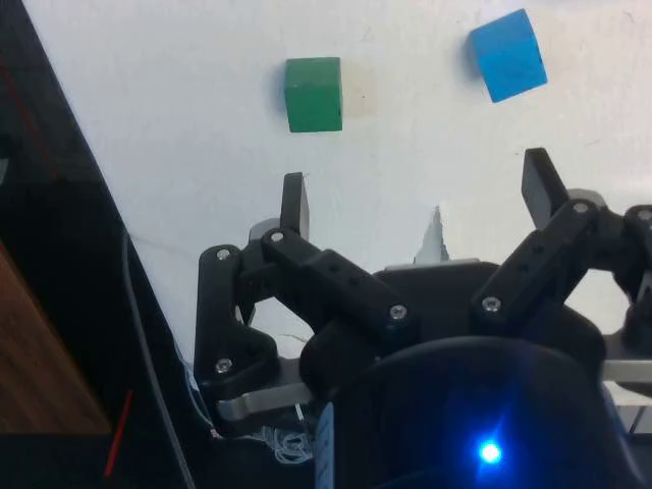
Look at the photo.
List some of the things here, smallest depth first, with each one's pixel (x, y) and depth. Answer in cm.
1. blue cube: [505, 49]; 51.4 cm
2. green cube: [313, 95]; 55.1 cm

